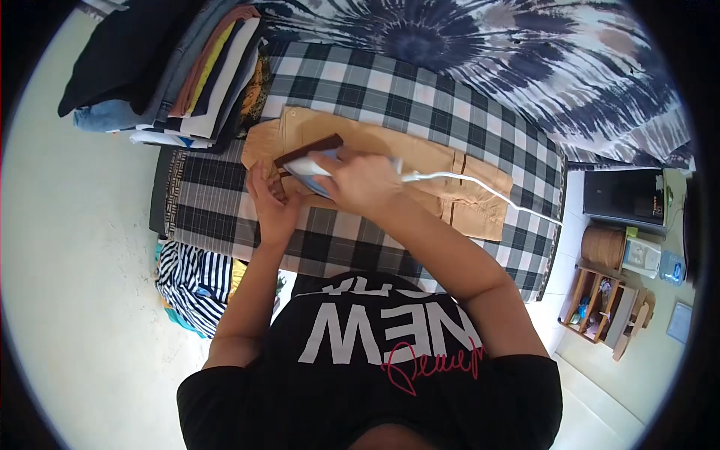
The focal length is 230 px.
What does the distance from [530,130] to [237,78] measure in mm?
719

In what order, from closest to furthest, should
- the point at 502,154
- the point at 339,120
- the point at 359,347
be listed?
the point at 359,347 < the point at 339,120 < the point at 502,154

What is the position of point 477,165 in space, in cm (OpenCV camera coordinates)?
(28.0, -14.4, 43.9)

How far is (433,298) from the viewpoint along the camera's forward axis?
29.8cm

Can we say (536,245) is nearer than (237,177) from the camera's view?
No

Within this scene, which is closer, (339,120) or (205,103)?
(205,103)

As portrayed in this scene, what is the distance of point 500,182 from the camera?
448 mm

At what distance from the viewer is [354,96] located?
41.8 cm

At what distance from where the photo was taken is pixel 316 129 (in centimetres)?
40.9

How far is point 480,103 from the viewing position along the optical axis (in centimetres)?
44.2

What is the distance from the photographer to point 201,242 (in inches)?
16.80

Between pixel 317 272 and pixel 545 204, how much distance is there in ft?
2.140

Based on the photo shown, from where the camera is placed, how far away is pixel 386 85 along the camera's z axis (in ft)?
1.377

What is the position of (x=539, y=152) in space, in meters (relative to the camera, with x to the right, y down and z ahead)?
(0.553, -0.227, 0.474)

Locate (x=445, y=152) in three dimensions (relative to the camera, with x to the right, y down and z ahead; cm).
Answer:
(19.7, -16.2, 43.0)

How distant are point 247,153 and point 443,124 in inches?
16.36

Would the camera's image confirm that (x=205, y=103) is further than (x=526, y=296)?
No

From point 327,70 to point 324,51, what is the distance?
60 mm

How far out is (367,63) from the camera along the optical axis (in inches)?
16.13

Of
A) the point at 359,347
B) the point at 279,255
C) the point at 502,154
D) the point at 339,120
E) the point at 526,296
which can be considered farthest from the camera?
the point at 526,296

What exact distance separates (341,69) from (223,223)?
0.413 metres

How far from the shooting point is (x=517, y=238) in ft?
1.627

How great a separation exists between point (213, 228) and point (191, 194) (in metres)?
0.097
